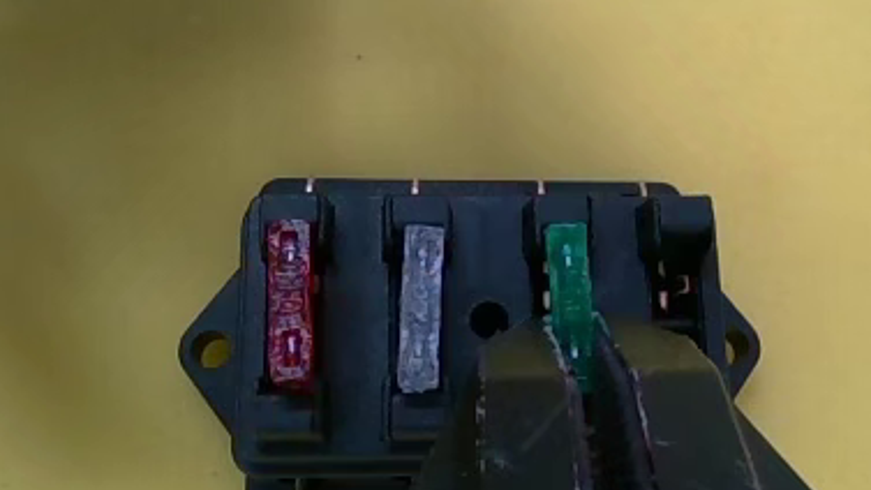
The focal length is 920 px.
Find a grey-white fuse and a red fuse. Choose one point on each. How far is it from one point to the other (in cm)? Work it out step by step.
Grey-white fuse: at (423, 308), depth: about 11.9 cm
Red fuse: at (289, 303), depth: about 11.5 cm
Gap in the image plane: about 1.7 cm
Depth gap = 11.9 - 11.5 = 0.4 cm
Straight-line distance = sqrt(gap in the image plane^2 + depth gap^2) = sqrt(1.7^2 + 0.4^2) = 1.7 cm
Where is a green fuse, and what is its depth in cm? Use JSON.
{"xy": [564, 276], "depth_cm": 11.1}
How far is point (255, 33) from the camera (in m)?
0.145
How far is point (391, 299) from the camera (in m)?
0.123
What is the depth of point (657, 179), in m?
0.145
